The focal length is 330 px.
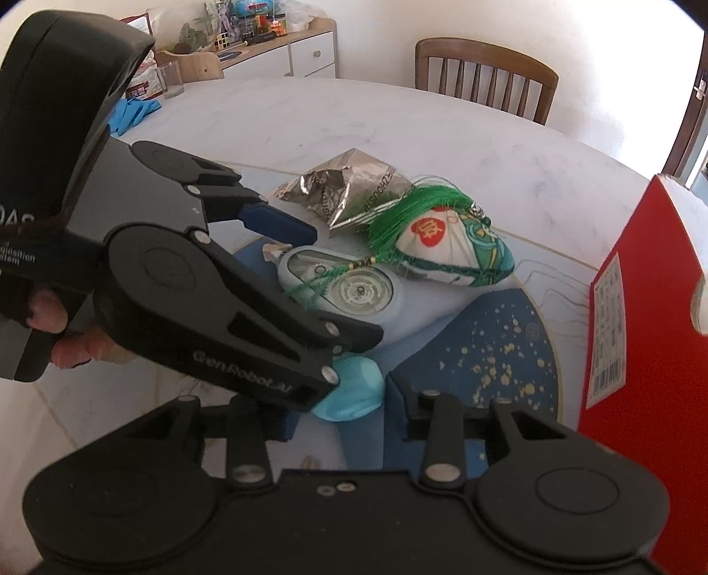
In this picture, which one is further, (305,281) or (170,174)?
(305,281)

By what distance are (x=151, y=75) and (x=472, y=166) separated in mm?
729

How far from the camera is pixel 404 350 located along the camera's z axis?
18.5 centimetres

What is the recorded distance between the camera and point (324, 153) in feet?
1.045

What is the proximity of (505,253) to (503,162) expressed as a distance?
194 mm

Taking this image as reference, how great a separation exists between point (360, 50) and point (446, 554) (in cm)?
131.3

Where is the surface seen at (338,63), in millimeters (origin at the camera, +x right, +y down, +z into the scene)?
(-32, -905, 1011)

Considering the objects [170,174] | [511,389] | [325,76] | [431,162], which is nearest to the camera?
[170,174]

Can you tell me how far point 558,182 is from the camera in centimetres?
28.9

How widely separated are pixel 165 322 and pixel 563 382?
204mm

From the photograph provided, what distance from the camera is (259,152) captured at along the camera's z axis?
0.329 metres

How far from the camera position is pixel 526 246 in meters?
0.232

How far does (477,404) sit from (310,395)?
0.103m

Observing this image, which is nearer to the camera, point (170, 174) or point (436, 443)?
point (436, 443)

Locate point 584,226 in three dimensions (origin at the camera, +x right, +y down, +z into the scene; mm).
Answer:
(225, -72, 248)

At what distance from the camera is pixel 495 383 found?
6.69 inches

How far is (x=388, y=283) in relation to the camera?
19.3 cm

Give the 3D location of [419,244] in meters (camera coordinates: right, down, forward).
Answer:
(0.042, -0.033, 0.186)

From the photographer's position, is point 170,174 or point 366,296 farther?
point 366,296

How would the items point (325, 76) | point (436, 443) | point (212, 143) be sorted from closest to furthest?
1. point (436, 443)
2. point (212, 143)
3. point (325, 76)

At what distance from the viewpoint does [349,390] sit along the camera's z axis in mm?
133

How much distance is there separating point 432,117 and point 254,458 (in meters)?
0.433

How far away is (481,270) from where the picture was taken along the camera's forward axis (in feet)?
0.583
